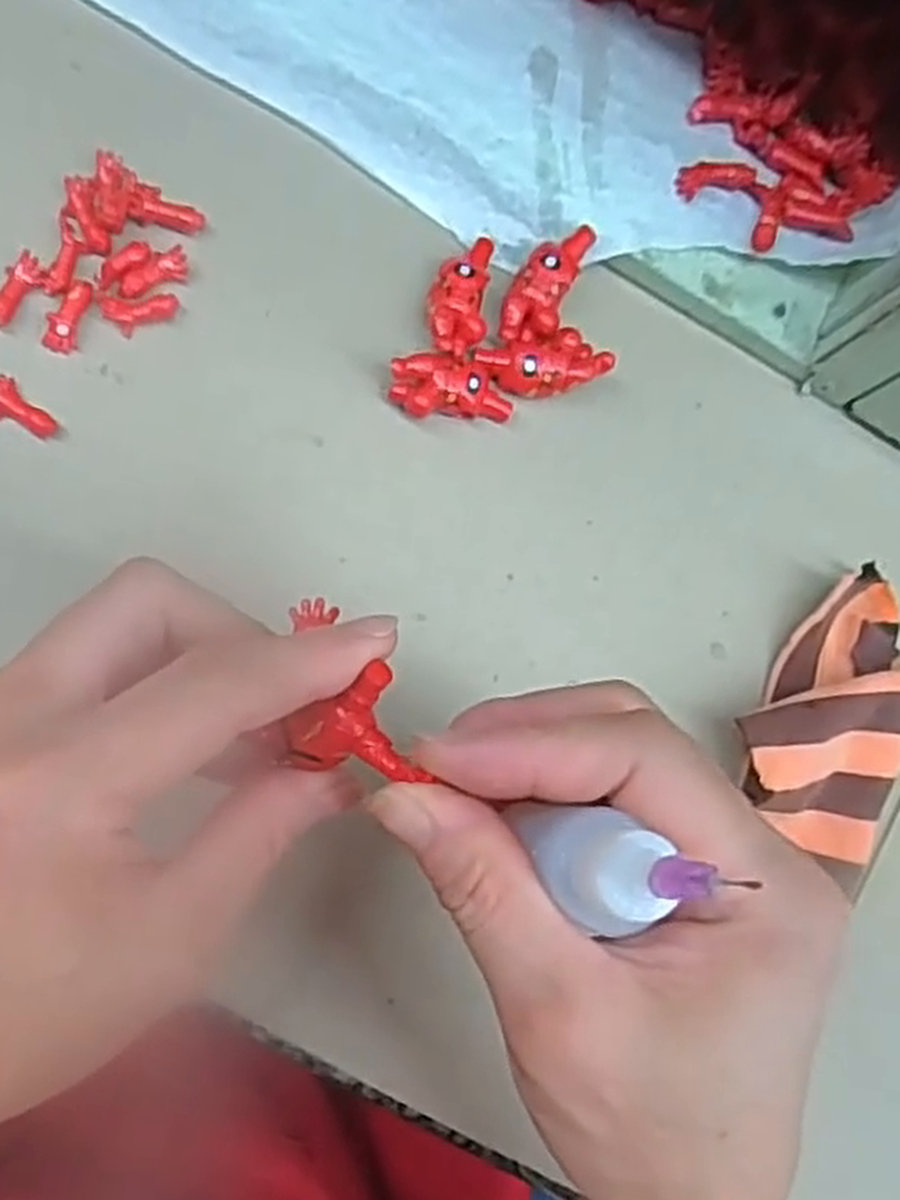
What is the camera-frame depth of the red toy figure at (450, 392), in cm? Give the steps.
Opposite edges: (386, 396), (511, 402)
True span across the line of sight ≈ 3.9 cm
Span in the image = sqrt((511 - 386)^2 + (402 - 396)^2) = 125 px
Focal length ≈ 980 px
Depth = focal length * true span / span in the image = 980 * 3.9 / 125 = 30.6 cm
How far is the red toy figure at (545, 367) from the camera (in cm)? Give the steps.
Opposite edges: (489, 378), (609, 350)
True span across the line of sight ≈ 3.9 cm
Span in the image = sqrt((609 - 489)^2 + (378 - 350)^2) = 123 px
Depth = focal length * true span / span in the image = 980 * 3.9 / 123 = 31.1 cm
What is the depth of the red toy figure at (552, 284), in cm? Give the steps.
Opposite edges: (584, 225), (536, 339)
True span across the line of sight ≈ 3.9 cm
Span in the image = sqrt((584 - 536)^2 + (339 - 225)^2) = 124 px
Depth = focal length * true span / span in the image = 980 * 3.9 / 124 = 30.8 cm
